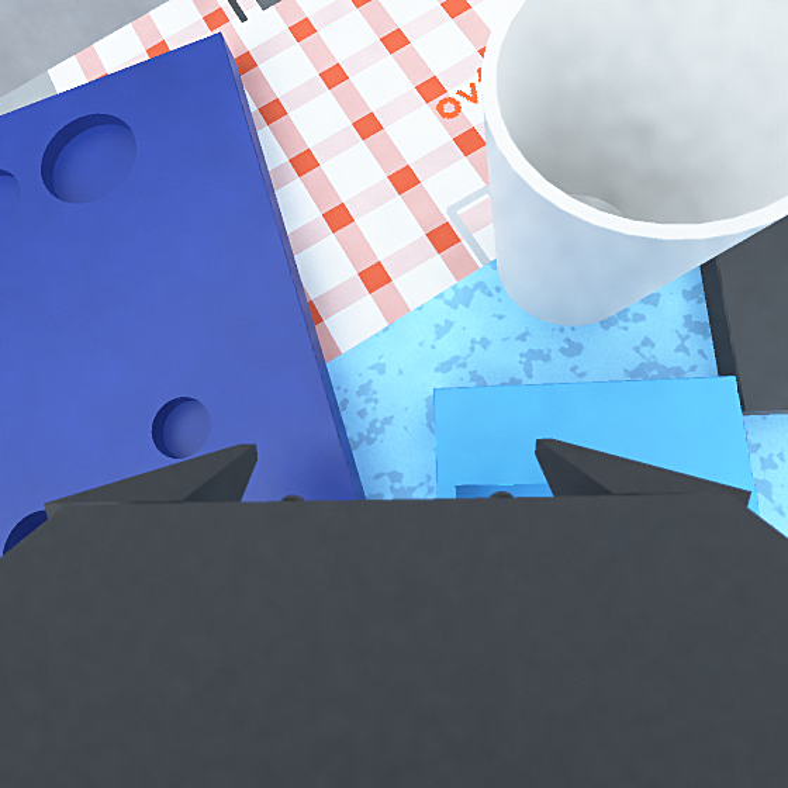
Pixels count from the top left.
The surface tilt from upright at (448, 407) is 90°.
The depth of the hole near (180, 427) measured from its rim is 0.007 m.
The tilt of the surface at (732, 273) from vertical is 90°.
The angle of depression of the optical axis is 77°.
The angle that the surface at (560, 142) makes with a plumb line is 9°.
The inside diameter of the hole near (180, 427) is 0.021 m.
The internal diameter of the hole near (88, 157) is 0.042 m.
